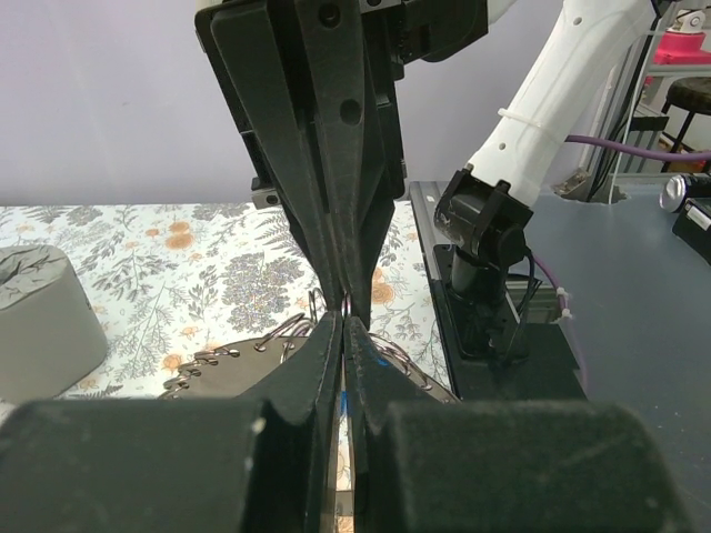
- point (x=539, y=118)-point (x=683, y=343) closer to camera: point (x=539, y=118)
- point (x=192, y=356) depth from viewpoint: 18 in
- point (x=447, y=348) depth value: 18 in
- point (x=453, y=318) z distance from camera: 19 in
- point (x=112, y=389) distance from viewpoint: 17 in
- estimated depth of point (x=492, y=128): 27 in
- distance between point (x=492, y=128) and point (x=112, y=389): 25 in
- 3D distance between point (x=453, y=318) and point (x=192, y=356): 11 in
